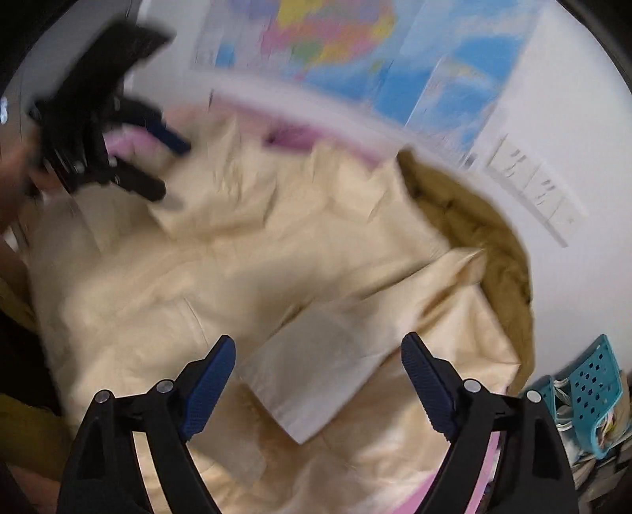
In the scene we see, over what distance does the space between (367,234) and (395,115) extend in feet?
0.97

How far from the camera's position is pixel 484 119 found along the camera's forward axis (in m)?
0.31

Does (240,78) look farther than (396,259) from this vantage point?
Yes

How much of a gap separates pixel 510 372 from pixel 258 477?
25.1 cm

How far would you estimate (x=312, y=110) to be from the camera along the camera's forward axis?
1.605 ft

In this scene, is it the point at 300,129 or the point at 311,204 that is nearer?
the point at 311,204

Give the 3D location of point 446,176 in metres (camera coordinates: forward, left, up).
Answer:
(0.369, -0.234, 0.168)

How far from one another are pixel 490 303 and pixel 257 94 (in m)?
0.71

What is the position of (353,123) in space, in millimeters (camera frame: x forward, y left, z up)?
(463, -82, 320)

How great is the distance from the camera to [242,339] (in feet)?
0.66

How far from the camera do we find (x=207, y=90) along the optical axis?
58.5 centimetres

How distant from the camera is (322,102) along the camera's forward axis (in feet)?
1.53

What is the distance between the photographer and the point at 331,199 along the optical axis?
341 millimetres

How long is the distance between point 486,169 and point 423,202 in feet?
0.58

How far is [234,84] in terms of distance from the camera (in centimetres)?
53.6

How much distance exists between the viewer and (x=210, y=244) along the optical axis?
0.813 ft

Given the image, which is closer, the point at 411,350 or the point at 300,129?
the point at 411,350
